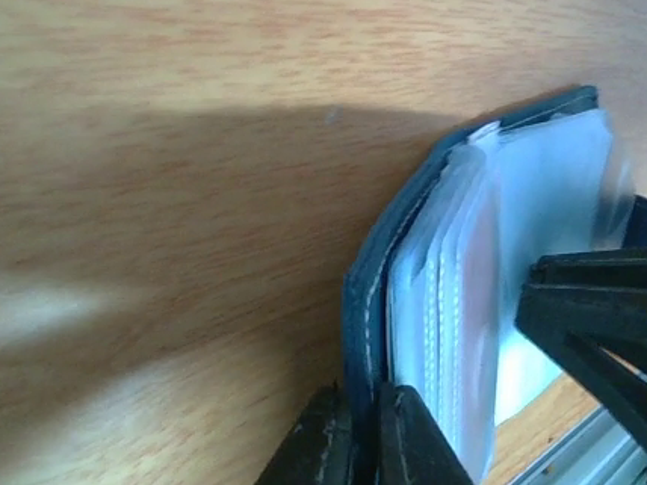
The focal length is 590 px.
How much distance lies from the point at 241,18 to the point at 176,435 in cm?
7.7

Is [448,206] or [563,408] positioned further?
[563,408]

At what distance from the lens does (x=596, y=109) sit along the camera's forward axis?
7.42 inches

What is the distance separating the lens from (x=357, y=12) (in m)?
0.117

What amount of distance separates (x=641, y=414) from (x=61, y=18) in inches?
6.36

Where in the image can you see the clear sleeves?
[466, 287]

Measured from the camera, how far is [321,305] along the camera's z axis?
13.1cm

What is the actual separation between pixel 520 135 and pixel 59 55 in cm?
11.7

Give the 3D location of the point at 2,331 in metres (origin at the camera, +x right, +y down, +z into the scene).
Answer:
(-0.046, 0.013, 0.089)

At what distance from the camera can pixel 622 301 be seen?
0.147m

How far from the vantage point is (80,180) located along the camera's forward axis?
90 mm

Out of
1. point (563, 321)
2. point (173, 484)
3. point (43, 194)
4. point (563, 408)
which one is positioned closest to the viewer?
point (43, 194)

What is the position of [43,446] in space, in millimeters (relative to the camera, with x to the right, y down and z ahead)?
(-44, 32, 97)

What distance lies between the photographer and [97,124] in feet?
0.293

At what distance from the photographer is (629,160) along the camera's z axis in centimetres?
22.6

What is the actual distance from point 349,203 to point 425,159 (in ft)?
0.086

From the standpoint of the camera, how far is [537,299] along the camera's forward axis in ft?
0.531

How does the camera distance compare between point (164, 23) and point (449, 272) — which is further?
point (449, 272)
